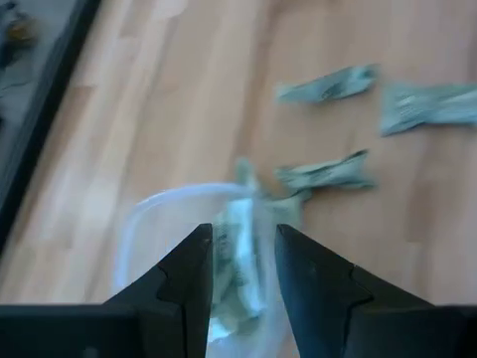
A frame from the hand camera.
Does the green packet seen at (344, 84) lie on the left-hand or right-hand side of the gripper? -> right
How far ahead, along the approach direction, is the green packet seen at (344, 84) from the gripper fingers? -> approximately 0.10 m
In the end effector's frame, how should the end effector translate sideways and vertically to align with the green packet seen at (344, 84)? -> right: 0.06 m, up: 0.05 m
